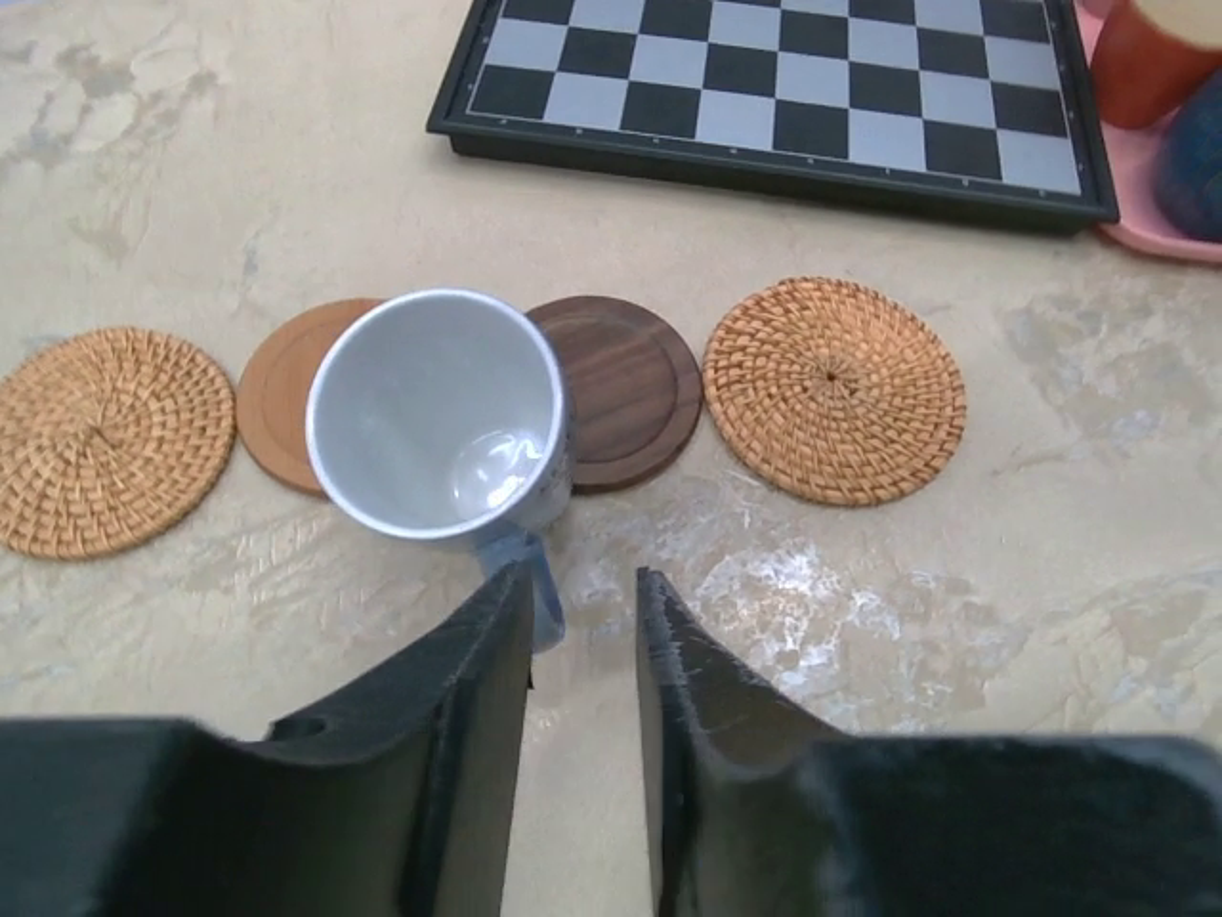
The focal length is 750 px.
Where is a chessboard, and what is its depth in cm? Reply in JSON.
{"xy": [948, 109], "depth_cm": 35.7}
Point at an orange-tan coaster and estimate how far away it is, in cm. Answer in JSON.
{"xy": [833, 390], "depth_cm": 30.1}
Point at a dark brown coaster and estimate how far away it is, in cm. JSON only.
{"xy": [631, 367], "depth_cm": 30.1}
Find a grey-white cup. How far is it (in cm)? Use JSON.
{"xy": [440, 402], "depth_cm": 23.8}
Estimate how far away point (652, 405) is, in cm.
29.3
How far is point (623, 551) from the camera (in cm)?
27.3
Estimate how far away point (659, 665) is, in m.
0.094
